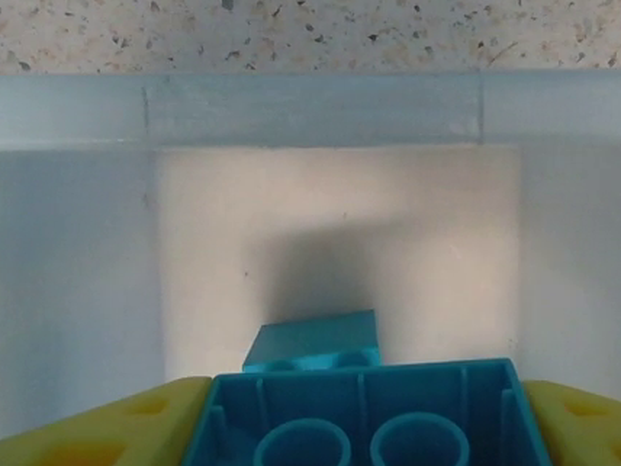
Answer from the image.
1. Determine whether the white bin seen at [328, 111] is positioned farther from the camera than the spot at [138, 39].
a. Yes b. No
b
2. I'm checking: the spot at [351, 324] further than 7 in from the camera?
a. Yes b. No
b
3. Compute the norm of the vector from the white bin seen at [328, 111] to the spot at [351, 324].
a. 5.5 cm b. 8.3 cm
b
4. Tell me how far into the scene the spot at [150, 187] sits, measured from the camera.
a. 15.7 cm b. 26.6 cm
a
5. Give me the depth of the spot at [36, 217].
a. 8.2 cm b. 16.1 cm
b
